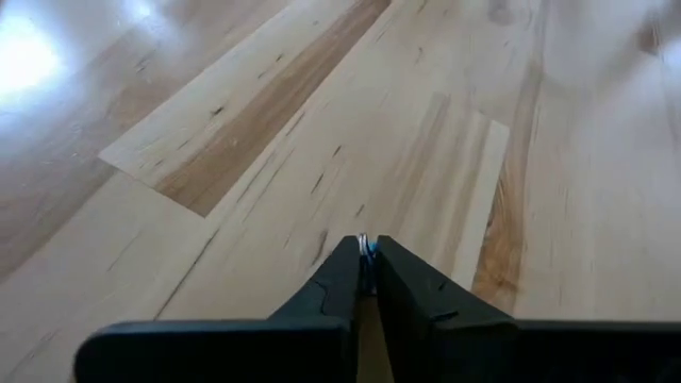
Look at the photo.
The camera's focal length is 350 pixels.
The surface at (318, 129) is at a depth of 15.2 centimeters.
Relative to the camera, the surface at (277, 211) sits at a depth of 12.8 centimeters.
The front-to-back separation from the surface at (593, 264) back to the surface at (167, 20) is 2.8 centimeters.
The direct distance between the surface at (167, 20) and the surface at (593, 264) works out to 22.6 centimeters.
